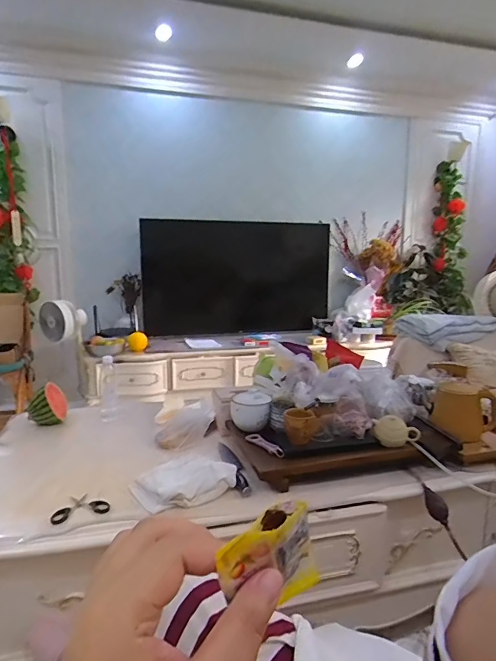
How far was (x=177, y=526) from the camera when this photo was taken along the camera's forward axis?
0.731ft

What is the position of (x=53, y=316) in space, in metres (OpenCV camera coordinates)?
(-1.263, -0.092, 2.713)

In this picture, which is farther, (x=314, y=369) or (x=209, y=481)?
(x=314, y=369)

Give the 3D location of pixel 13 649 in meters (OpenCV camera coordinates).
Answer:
(-0.489, 0.665, 0.871)

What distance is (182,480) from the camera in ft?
3.15

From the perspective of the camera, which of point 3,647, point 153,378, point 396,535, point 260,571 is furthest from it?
point 153,378

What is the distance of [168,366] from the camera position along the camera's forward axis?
9.630ft

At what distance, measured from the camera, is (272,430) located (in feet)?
3.94

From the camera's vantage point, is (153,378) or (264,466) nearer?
(264,466)

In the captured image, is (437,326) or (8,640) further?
(437,326)

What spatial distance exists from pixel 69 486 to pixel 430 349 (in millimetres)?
1874

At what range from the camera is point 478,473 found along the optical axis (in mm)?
1115

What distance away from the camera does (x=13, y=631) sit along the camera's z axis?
2.872ft

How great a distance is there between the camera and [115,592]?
0.602 feet

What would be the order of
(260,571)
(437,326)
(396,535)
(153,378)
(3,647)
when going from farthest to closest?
(153,378), (437,326), (396,535), (3,647), (260,571)

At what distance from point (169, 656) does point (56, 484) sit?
1.06m

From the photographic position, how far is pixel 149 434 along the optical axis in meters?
1.32

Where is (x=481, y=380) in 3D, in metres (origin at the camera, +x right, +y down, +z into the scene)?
(1.137, 0.241, 2.033)

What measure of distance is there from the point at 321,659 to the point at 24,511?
79.6cm

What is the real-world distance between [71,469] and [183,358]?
1.80m

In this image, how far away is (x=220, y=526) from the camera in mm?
948

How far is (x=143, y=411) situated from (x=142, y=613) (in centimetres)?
137.9

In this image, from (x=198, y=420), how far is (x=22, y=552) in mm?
556
